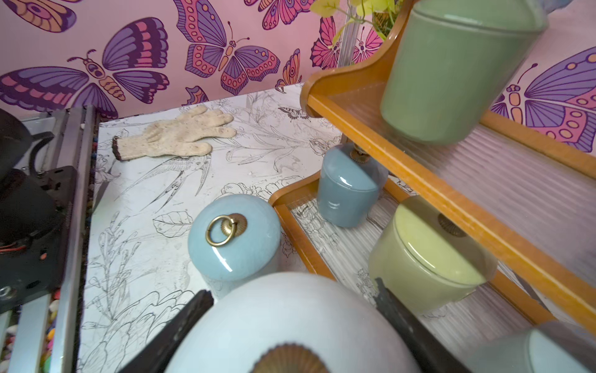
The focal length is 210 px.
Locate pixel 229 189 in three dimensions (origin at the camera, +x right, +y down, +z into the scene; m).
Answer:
(-0.102, 0.008, 0.334)

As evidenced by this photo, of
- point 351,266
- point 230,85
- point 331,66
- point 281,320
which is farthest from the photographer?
point 331,66

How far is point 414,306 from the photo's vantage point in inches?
7.91

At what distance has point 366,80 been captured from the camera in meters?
0.23

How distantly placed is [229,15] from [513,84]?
630mm

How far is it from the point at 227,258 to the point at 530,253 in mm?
186

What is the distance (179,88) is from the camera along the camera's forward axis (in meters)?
0.54

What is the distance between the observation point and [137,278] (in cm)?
23.8

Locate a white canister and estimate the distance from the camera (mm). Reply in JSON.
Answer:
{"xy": [291, 322], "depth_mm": 60}

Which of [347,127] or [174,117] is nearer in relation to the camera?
[347,127]

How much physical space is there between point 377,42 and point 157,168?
2.205 feet

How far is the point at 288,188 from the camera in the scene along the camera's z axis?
0.29 meters

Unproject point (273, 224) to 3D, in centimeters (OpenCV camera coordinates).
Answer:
(-1.8, 3.6, 19.6)

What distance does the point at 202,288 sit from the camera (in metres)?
0.23

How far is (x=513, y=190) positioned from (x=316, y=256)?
0.608 ft

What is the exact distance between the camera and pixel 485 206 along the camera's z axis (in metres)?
0.14

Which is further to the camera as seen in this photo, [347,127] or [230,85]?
[230,85]

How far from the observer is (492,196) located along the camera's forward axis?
0.14 m
